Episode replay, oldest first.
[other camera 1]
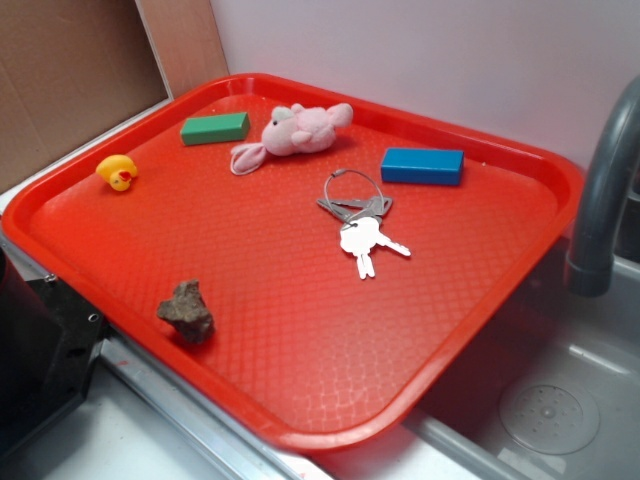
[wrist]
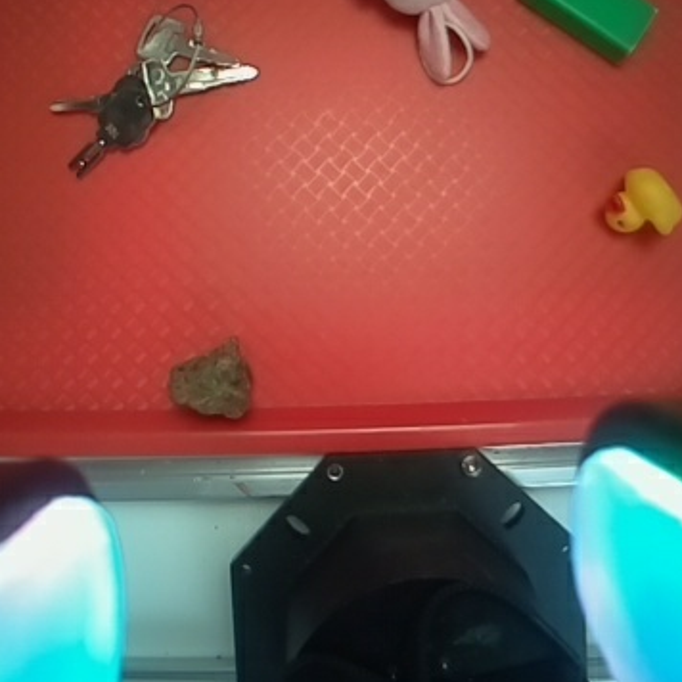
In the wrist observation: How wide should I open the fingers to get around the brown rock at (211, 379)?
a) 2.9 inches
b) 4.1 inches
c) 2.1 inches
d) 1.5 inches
d) 1.5 inches
